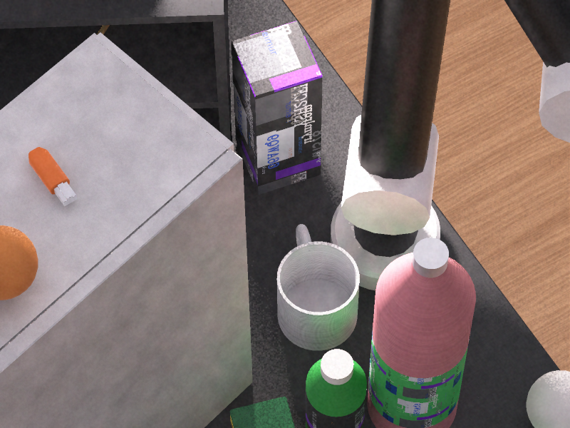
* **camera-to-mug at pixel (317, 294) distance (m):** 1.99
* **camera-nearest of the spot at (457, 151) and the plug at pixel (51, 175):** plug at pixel (51, 175)
* **camera depth of the bottle at pixel (335, 392) (m):** 1.82
* **the spot at (311, 281) camera depth (m):** 2.00
* **nearer to lens (the spot at (6, 266) / the spot at (529, 100)):** spot at (6, 266)
* **the spot at (367, 418) depth (m):** 1.93
* **deeper object, the spot at (8, 363) vs the spot at (290, 309):** spot at (290, 309)
